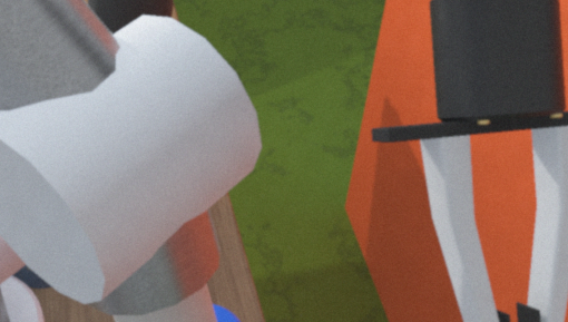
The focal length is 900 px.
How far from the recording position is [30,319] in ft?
2.514

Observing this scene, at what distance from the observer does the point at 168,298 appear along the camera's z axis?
0.444 m

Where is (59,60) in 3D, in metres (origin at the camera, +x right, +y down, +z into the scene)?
(-0.099, -0.044, 0.399)

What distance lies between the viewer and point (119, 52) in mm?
422

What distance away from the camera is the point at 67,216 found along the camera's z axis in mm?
382

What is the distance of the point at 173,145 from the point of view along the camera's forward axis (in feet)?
1.339

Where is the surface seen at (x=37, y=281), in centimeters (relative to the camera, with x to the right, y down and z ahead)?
(-22.3, 10.9, 81.3)

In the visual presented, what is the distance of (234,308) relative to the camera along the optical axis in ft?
2.720

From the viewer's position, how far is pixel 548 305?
39.5 centimetres

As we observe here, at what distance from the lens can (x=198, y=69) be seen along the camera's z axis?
42.4cm

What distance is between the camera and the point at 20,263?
0.685m
